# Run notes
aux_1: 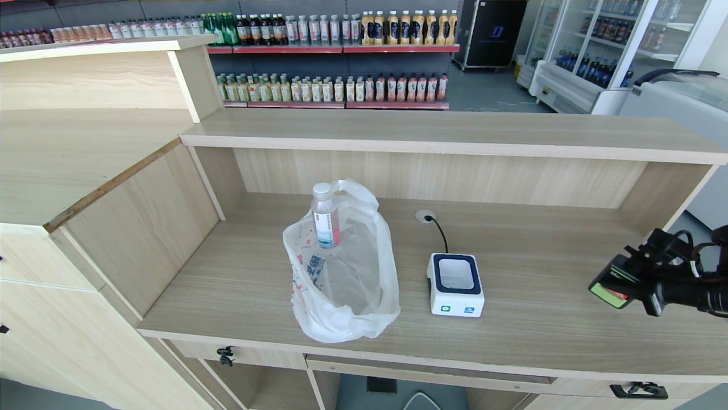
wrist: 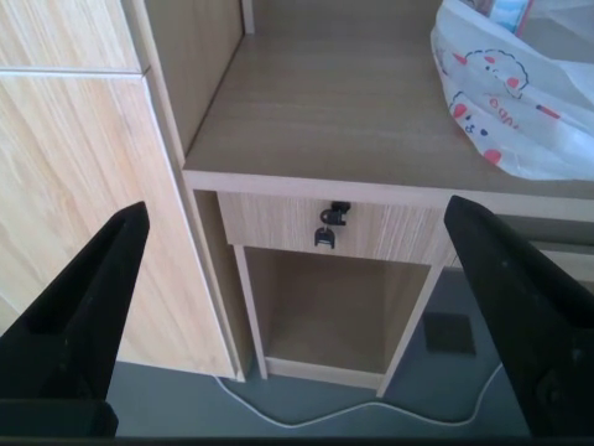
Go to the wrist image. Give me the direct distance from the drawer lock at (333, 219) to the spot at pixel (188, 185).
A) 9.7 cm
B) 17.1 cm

B

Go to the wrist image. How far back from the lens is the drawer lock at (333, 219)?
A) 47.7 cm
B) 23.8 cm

A

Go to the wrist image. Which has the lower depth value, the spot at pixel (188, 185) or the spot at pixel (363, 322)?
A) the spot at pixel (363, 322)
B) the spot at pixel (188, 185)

B

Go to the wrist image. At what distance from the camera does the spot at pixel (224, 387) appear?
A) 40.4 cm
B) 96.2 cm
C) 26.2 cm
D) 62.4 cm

B

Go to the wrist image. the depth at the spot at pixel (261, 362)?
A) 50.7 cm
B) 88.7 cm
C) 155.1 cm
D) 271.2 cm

B

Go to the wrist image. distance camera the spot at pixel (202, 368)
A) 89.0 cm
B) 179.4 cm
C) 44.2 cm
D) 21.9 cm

A

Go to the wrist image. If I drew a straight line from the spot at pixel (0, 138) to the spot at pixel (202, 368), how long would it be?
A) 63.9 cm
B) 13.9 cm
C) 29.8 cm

A

